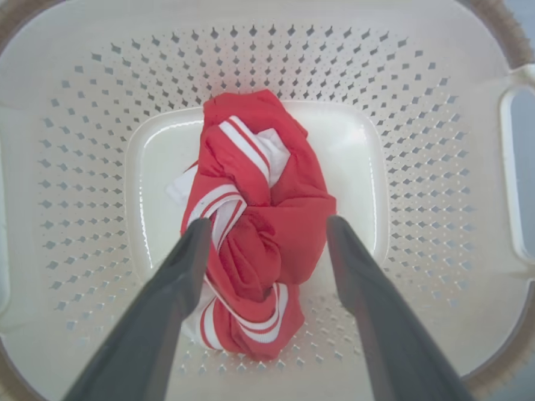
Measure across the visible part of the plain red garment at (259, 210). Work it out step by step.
True span ≈ 21.2 cm
Edge pixels: (233, 351), (280, 102)
Span in the image = √((280 − 233)² + (351 − 102)²) = 253 px
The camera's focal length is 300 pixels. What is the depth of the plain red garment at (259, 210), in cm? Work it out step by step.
Distance from the camera = focal length × true span ÷ span in the image = 300 × 21.2 ÷ 253 = 25.1 cm
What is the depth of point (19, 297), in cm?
15.7
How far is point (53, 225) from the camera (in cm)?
19.0
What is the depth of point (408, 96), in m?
0.243
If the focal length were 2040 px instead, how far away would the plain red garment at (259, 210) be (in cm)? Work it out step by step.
Distance from the camera = focal length × true span ÷ span in the image = 2040 × 21.2 ÷ 253 = 170.9 cm
